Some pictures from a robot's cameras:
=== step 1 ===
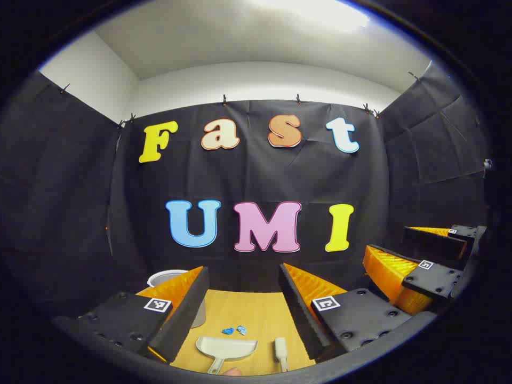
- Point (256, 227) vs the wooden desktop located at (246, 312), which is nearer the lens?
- The wooden desktop located at (246, 312).
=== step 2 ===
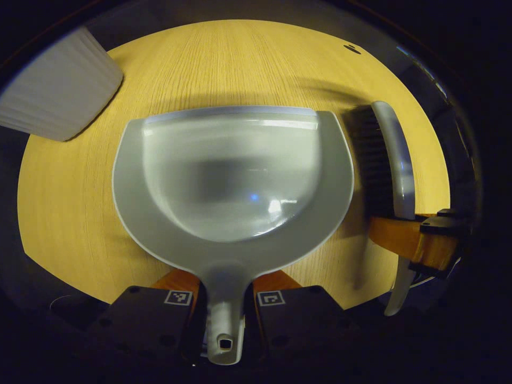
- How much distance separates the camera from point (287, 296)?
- Roughly 2.9 inches.
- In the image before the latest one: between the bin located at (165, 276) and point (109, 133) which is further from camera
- Point (109, 133).
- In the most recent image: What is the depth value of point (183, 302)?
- Roughly 2.4 inches.
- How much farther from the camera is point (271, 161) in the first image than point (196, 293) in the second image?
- 30.4 inches.
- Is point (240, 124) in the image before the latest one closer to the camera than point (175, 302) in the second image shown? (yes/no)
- No.
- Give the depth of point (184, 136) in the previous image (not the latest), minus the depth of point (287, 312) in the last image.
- 33.0 inches.
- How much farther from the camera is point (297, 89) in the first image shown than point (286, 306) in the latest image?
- 38.4 inches.
